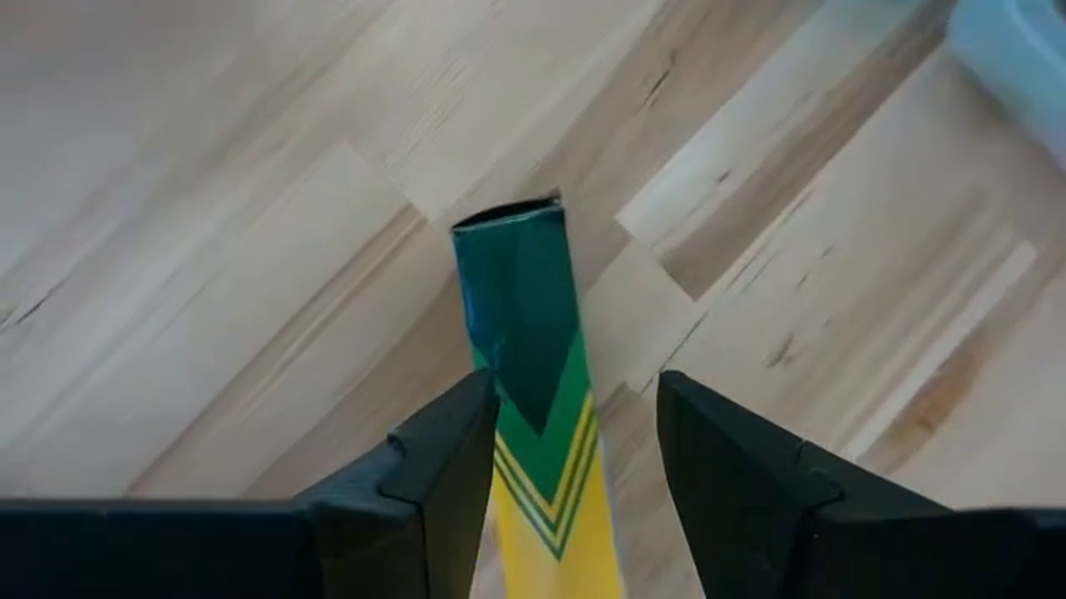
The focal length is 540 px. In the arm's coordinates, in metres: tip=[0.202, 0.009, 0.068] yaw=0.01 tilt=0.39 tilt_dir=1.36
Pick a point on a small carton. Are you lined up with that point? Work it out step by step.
Small carton: pixel (525, 375)
Going straight down, the gripper lands at: (559, 377)
Gap right in the image ≈ -0.010 m
Gap up in the image ≈ 0.000 m
Image right, in the arm's axes = (cos(yaw), sin(yaw)) = (cos(0.01), sin(0.01)) = (1.000, 0.010)
Image up, in the arm's axes = (-sin(yaw), cos(yaw)) = (-0.010, 1.000)
Move = gap right × image right + gap up × image up = -0.010 × (1.000, 0.010) + 0.000 × (-0.010, 1.000) = (-0.010, 0.000) m
Target = tip + move = (0.202, 0.009) + (-0.010, 0.000) = (0.192, 0.009) m
Length of the move = √((-0.010)² + 0.000²) = 0.010 m
Lined up (within 0.02 m)? 0.010 < 0.02, so yes
